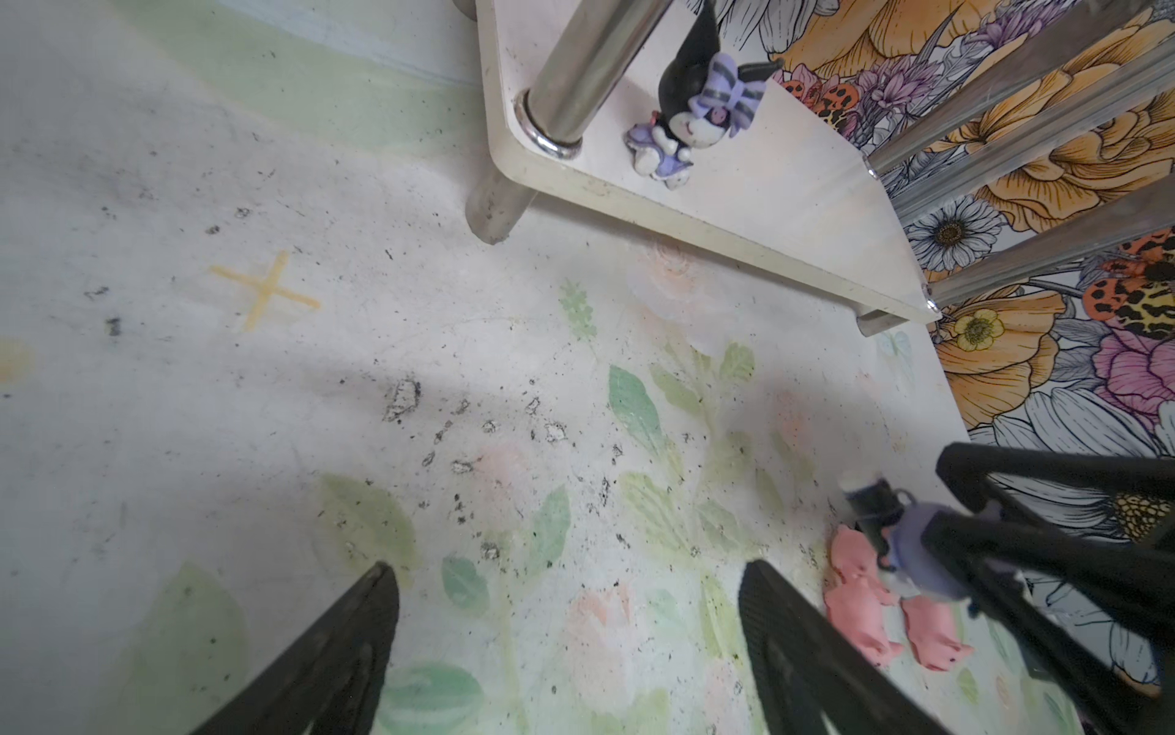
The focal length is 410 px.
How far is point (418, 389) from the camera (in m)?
0.167
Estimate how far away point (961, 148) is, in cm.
67.2
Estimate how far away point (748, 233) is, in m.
0.235
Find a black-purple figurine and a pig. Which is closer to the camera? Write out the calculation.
Black-purple figurine: pixel (707, 93), depth ≈ 15.7 cm
Pig: pixel (932, 634), depth ≈ 29.7 cm
Depths: 15.7 < 29.7
Answer: black-purple figurine
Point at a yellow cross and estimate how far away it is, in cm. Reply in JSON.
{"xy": [267, 286], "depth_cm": 14.9}
